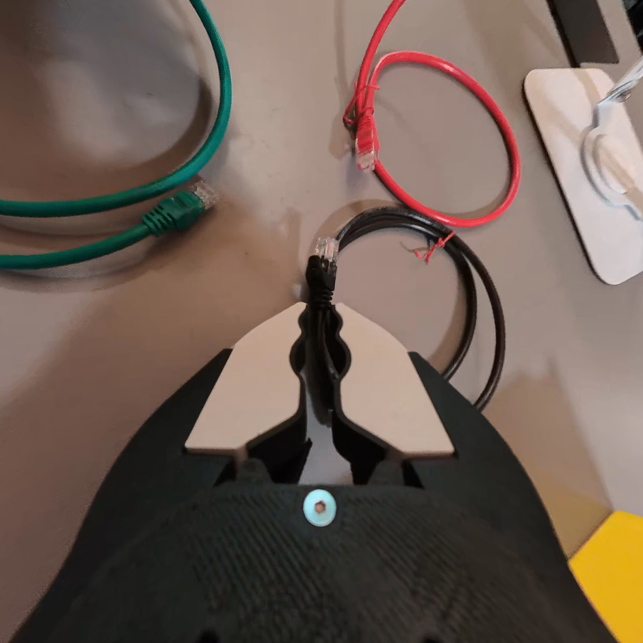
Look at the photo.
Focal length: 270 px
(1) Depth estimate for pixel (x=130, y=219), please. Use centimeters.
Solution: about 14.0 cm
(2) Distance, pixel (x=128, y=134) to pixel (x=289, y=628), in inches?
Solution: about 8.1 in
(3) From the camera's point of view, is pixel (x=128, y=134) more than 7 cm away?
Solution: yep
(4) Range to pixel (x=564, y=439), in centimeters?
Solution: about 21.7 cm
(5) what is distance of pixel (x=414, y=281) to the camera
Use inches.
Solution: about 7.6 in
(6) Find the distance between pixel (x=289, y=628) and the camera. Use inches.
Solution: about 1.5 in
